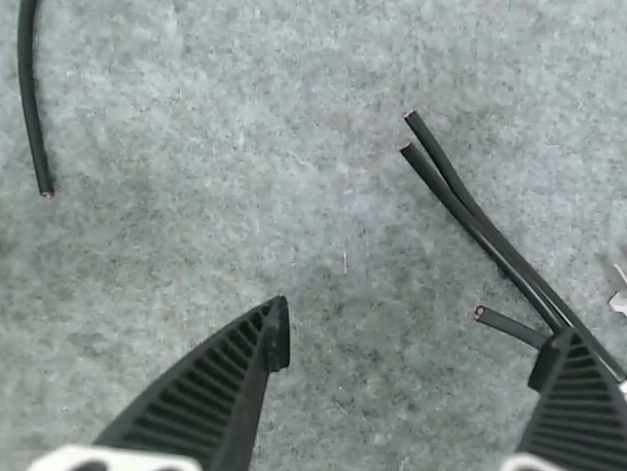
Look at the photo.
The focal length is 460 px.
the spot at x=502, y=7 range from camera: 185 millimetres
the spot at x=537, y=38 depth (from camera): 185 millimetres
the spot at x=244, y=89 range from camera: 168 millimetres
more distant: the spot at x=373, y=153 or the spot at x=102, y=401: the spot at x=373, y=153
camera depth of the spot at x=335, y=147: 169 millimetres
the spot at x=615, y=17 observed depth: 190 millimetres
